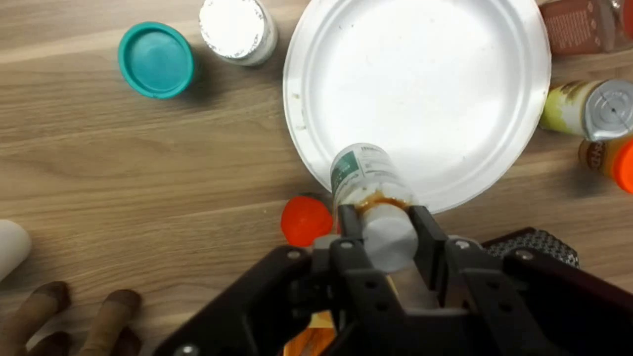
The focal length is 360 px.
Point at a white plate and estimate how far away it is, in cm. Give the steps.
Location: (420, 94)
Endpoints: (283, 106), (543, 106)
Span in the image = 543 − 283 = 260 px
Physical span ≈ 21.9 cm
Distance from the camera = focal length × physical span ÷ span in the image = 360 × 21.9 ÷ 260 = 30.3 cm
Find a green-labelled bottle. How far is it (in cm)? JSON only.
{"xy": [363, 170], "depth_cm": 18.8}
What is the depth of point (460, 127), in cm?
32.2
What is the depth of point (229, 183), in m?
0.33
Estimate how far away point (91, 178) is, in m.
0.33
